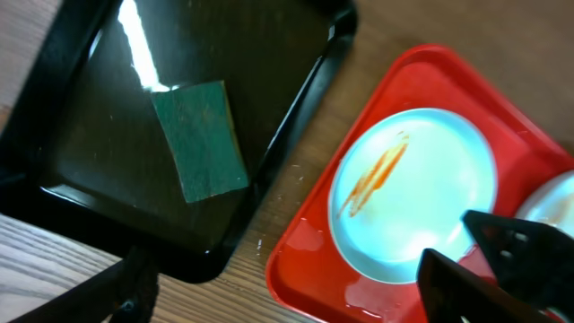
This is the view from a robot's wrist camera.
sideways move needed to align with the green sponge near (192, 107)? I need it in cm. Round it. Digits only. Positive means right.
-7

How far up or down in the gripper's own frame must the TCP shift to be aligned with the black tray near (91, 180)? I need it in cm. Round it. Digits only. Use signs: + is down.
5

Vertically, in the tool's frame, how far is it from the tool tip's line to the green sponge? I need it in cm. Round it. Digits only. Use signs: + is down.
-1

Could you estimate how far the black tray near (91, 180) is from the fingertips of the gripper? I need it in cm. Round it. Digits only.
23

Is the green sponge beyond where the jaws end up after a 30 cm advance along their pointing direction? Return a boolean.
false

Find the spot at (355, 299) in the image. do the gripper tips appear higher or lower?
higher

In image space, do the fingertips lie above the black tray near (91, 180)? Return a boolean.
false

